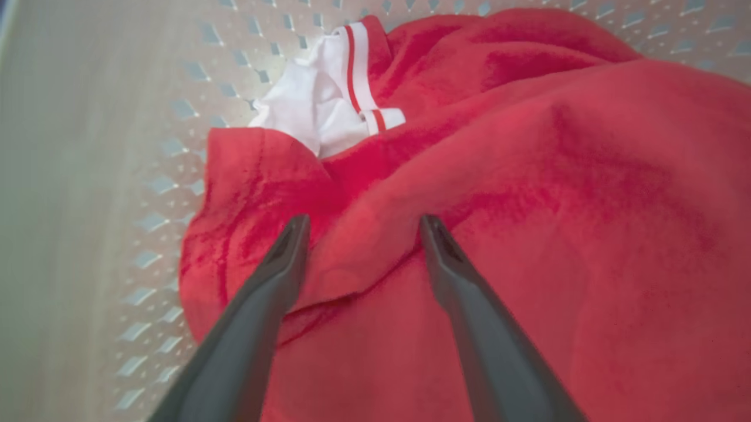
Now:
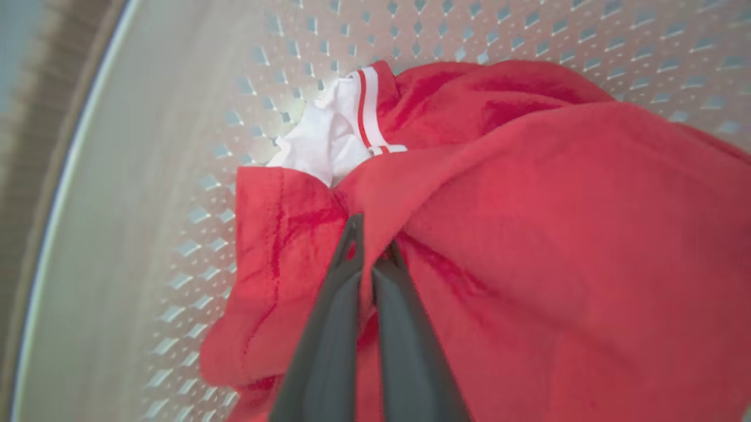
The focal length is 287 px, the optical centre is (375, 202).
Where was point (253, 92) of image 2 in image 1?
[220, 43]
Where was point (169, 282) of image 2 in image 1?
[133, 260]
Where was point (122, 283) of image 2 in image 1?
[73, 261]
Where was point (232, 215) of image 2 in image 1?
[204, 187]
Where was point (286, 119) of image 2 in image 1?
[264, 80]
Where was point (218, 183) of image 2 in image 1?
[185, 148]
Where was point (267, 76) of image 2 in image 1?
[235, 23]
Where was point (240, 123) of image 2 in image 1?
[207, 79]
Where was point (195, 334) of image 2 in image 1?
[171, 319]
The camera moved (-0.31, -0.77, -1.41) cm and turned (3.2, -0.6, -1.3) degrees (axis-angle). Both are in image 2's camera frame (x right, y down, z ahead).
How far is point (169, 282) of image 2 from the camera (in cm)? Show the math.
Same point in image 1: (133, 260)
Lens distortion: too large to triangulate
Depth by eye ~ 11.4 cm
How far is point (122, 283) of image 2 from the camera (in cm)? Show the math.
Same point in image 1: (73, 261)
Lens distortion: too large to triangulate
Depth by eye ~ 9.5 cm
